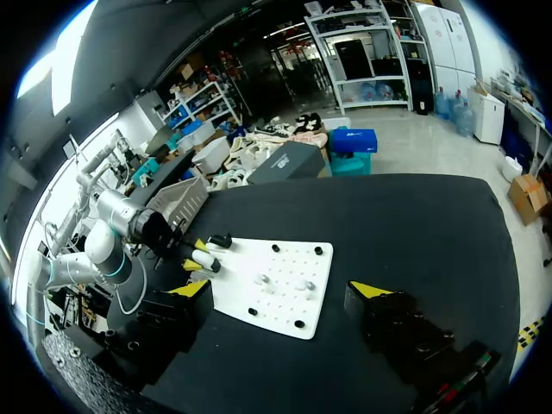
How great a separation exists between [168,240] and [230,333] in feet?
0.764

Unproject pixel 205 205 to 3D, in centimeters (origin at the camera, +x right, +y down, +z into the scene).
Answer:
(-24.9, -3.7, 57.7)

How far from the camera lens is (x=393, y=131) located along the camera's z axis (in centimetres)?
173.9

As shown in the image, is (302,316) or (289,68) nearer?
(302,316)

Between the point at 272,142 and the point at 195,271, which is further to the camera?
the point at 272,142

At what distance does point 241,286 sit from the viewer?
30.4 cm

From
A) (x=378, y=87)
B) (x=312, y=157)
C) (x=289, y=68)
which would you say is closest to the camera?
(x=312, y=157)

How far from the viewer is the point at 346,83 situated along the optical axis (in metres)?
2.226

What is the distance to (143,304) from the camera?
61mm

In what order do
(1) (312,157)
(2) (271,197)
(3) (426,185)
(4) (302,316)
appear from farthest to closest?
(1) (312,157) → (2) (271,197) → (3) (426,185) → (4) (302,316)

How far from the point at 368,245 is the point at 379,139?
2.019 metres

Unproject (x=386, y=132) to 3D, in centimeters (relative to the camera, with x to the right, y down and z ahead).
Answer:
(131.2, -103.4, 177.8)

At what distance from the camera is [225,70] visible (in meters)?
2.461

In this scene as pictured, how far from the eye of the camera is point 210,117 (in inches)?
129.58

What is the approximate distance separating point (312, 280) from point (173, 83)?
508.9 centimetres

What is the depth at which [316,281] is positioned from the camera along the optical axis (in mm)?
259

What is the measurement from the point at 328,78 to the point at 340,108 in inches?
35.90

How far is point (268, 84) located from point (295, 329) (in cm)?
437.7

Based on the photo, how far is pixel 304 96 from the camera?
10.815 ft

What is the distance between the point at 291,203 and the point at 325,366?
327mm

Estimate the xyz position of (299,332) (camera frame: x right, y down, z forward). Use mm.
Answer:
(28, 162, 216)

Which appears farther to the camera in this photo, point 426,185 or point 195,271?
point 195,271
